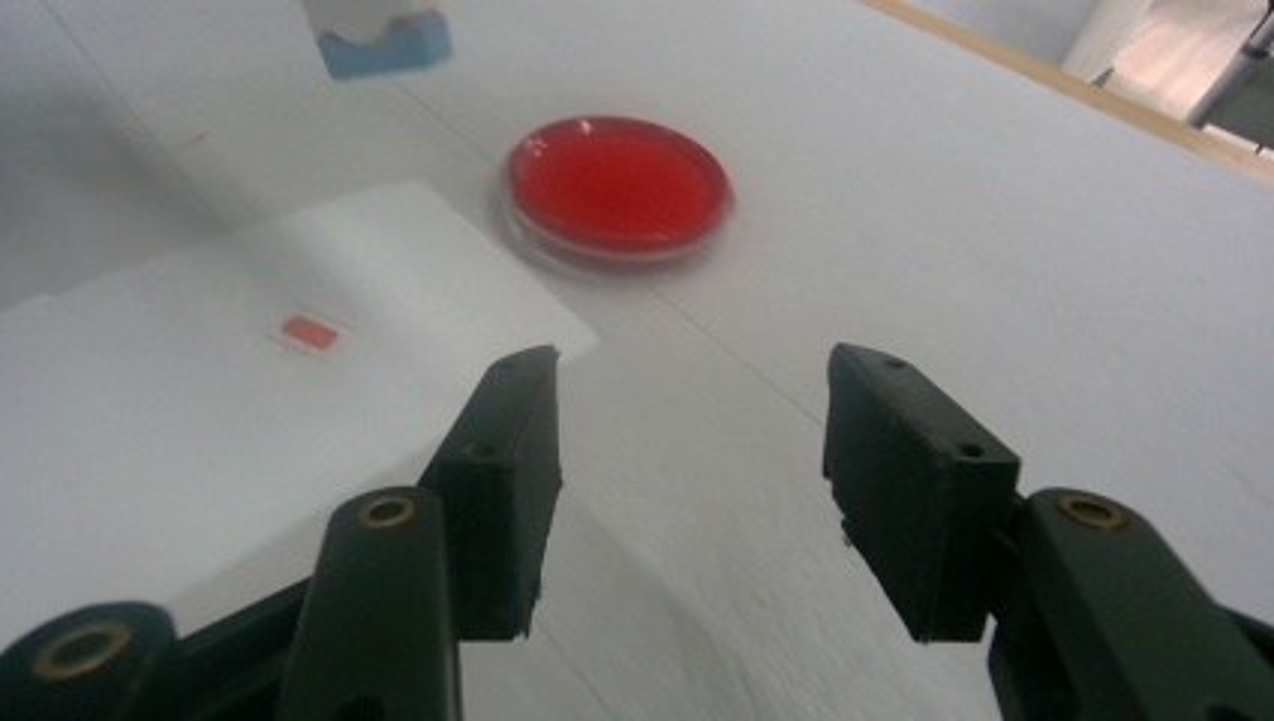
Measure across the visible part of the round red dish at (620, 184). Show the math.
Real size ≈ 7.2 cm
Opposite edges: (512, 187), (728, 187)
Size in pixels = 728 − 512 = 216 px
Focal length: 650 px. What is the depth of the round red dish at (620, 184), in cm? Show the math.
Distance = focal length × real size / size in pixels = 650 × 7.2 / 216 = 21.7 cm
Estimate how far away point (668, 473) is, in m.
0.162
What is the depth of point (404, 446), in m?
0.158
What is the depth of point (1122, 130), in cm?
33.1
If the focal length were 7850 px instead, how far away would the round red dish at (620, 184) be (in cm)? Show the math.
Distance = focal length × real size / size in pixels = 7850 × 7.2 / 216 = 261.7 cm
